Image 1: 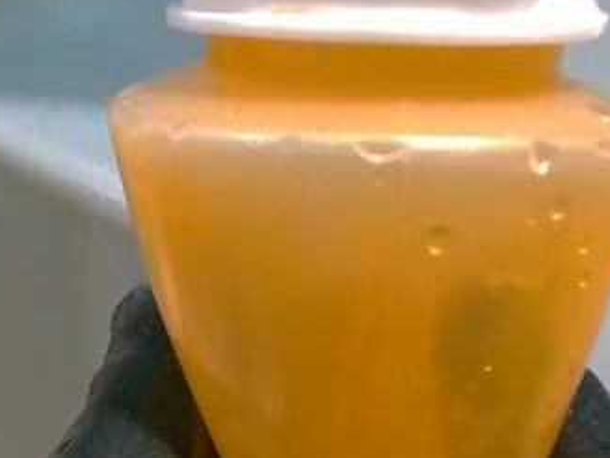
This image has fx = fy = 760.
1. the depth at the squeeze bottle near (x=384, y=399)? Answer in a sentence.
The squeeze bottle near (x=384, y=399) appears at a camera distance of 56 mm.
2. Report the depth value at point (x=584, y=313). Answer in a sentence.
The distance between the camera and point (x=584, y=313) comes out to 60 mm.
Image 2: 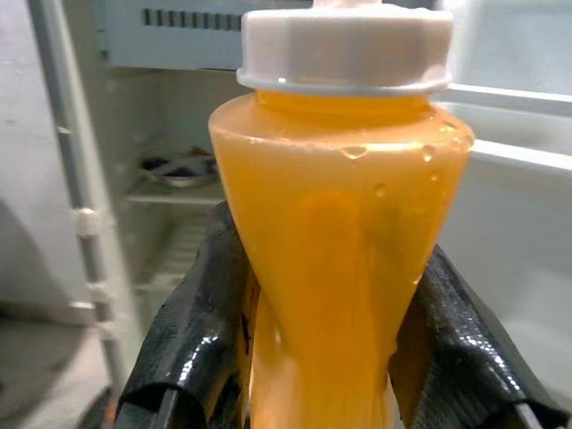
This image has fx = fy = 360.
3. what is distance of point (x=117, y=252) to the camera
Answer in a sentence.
Point (x=117, y=252) sits 561 mm from the camera.
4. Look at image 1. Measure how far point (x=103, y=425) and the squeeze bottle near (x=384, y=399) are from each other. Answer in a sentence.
Point (x=103, y=425) and the squeeze bottle near (x=384, y=399) are 23 mm apart.
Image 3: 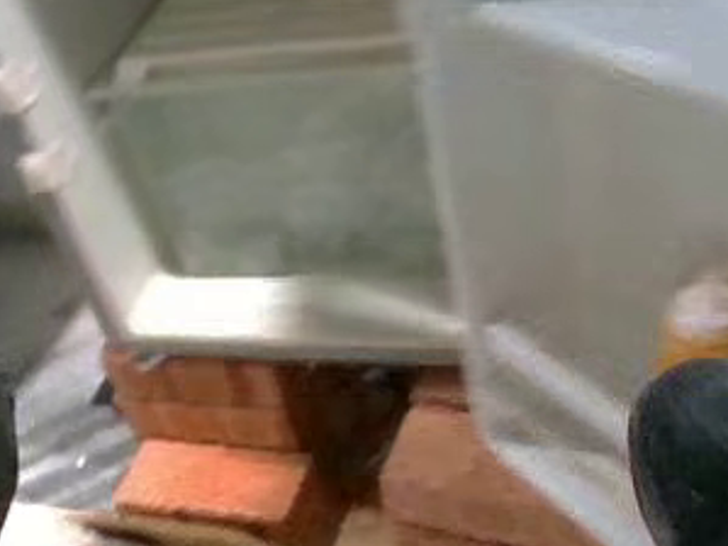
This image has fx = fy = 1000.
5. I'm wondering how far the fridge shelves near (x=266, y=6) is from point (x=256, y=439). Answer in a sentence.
Going straight from point (x=256, y=439) to the fridge shelves near (x=266, y=6) covers 449 mm.
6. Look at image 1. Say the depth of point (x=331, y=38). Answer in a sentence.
Along the camera's viewing axis, point (x=331, y=38) is 59 mm out.
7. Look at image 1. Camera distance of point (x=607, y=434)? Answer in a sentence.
Looking through the camera, point (x=607, y=434) is about 63 mm away.
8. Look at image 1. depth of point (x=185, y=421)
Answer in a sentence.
The picture puts point (x=185, y=421) at a depth of 62 mm.
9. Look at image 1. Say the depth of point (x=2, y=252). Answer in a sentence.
The scene depth at point (x=2, y=252) is 249 mm.
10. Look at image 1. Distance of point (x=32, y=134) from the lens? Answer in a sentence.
Point (x=32, y=134) appears at a camera distance of 194 mm.
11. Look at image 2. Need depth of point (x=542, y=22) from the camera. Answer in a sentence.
Point (x=542, y=22) is at a depth of 322 mm.
